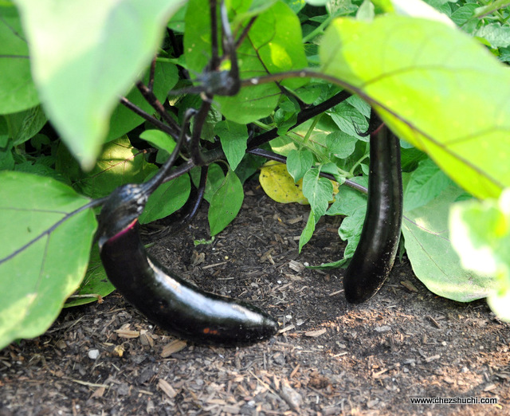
How long is the wilted yellow leaf at (284, 184) in actual size in cm?

9.3

Give the depth of the long hanging eggplant at (165, 282) relative to the camera. [cm]

62.1

